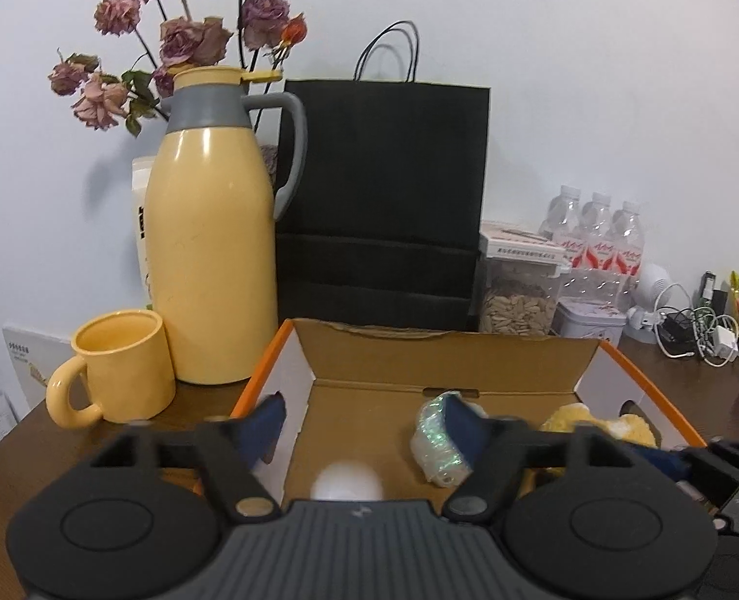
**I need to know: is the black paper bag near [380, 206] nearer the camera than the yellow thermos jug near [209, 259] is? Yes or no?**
No

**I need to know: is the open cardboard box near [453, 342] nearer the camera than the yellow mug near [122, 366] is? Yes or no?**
No

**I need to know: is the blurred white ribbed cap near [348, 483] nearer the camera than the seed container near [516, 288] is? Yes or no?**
Yes

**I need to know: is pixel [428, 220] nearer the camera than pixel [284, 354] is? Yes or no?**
No

